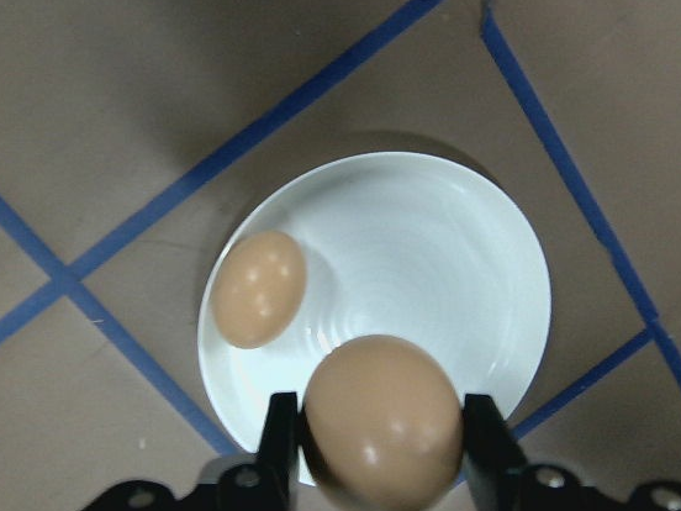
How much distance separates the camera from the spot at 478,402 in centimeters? 14.4 centimeters
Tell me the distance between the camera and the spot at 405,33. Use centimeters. 27.6 centimeters
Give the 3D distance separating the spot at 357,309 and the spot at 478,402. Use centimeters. 16.4 centimeters
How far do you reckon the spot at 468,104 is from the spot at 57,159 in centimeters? 20.2 centimeters
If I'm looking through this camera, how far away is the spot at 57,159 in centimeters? 26.2 centimeters
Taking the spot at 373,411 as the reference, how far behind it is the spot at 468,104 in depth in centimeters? 16.5 centimeters
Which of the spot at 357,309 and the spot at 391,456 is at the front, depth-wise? the spot at 391,456
